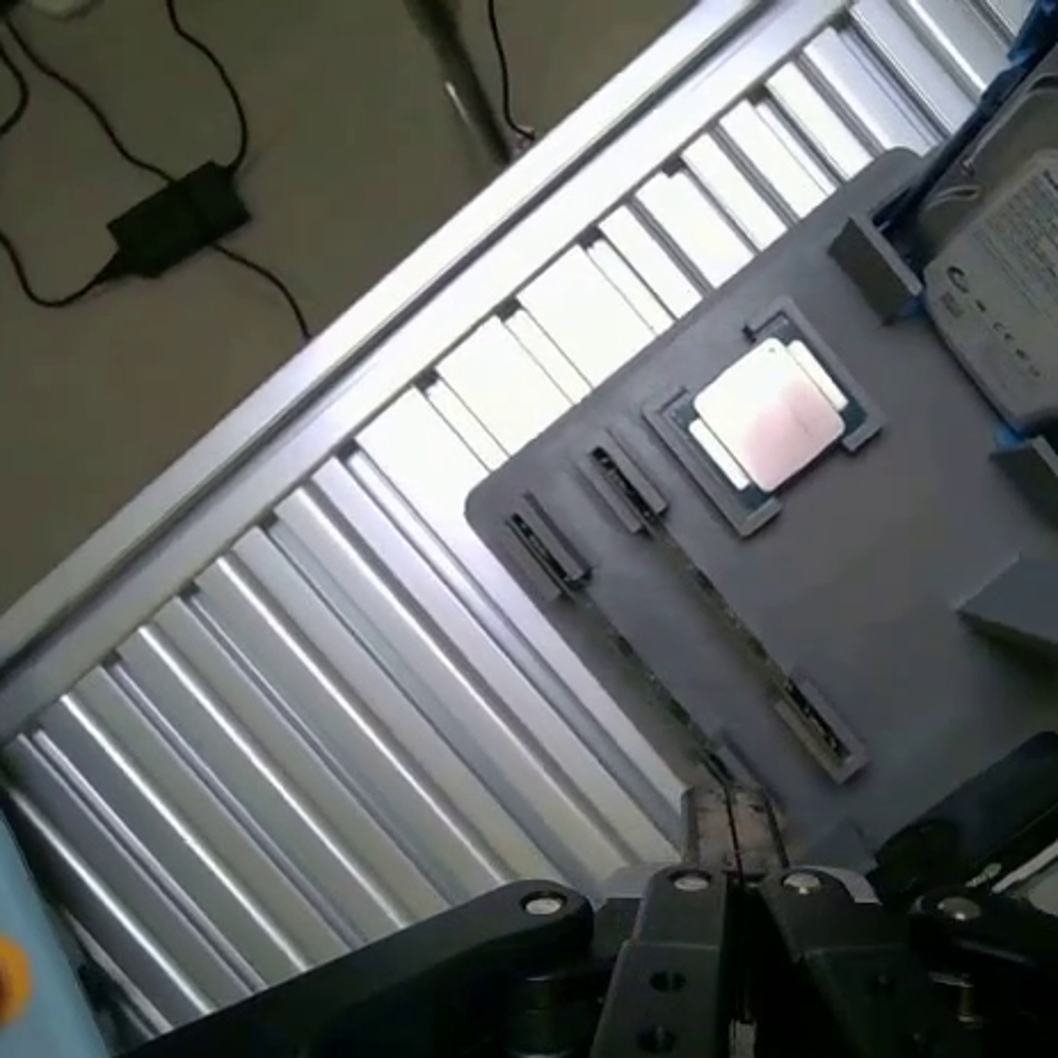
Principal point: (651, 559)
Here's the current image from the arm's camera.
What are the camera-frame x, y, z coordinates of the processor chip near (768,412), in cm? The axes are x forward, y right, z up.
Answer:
(30.9, 4.0, 5.0)
